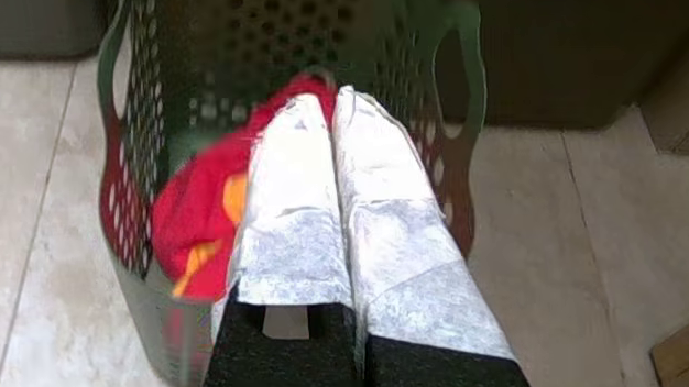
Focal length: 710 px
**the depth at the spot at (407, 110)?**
The depth is 71.0 cm.

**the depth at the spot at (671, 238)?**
The depth is 101.6 cm.

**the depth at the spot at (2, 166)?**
The depth is 83.9 cm.

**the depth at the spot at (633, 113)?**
The depth is 112.9 cm.

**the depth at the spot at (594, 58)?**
The depth is 92.8 cm.

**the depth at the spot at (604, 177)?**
The depth is 104.7 cm.

